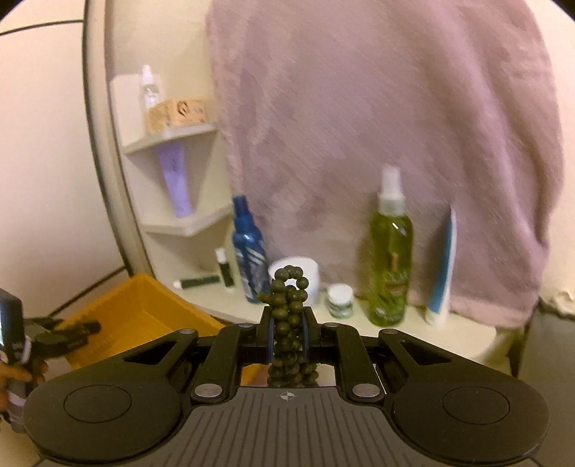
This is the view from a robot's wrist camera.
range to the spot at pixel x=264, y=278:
0.333 m
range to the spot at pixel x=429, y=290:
0.257 m
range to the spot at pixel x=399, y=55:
0.165 m
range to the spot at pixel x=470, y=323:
0.218 m
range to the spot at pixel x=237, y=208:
0.307 m
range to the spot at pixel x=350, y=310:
0.295 m
